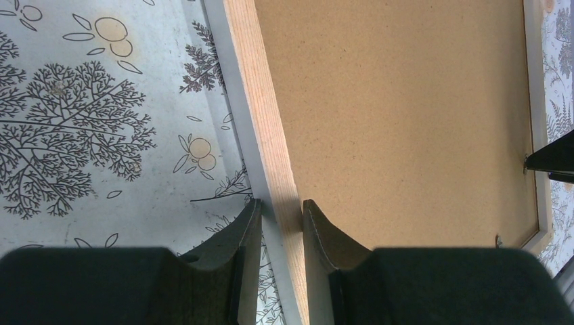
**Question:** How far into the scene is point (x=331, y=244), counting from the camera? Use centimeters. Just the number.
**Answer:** 8.4

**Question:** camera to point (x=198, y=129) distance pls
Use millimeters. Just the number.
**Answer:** 138

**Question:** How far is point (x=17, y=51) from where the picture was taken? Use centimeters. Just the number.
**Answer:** 10.3

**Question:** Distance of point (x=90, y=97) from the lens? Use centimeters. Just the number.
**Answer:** 11.5

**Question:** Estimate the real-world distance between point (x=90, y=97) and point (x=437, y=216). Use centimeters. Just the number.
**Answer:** 24.0

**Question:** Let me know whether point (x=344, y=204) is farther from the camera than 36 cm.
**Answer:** Nope

